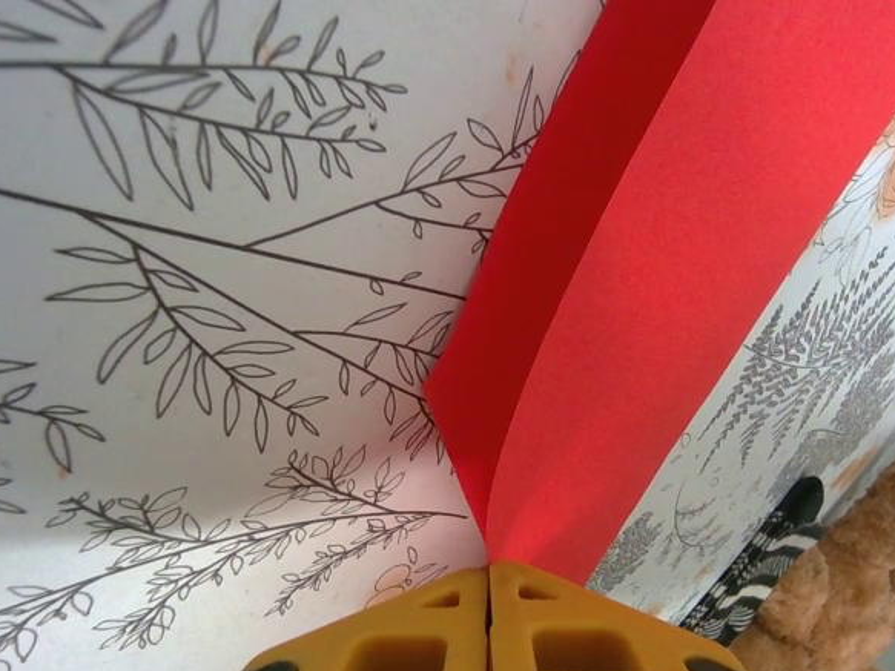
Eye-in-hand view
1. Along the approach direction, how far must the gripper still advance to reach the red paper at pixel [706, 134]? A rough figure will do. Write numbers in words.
three centimetres
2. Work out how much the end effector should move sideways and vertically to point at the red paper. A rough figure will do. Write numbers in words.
right: three centimetres; up: six centimetres
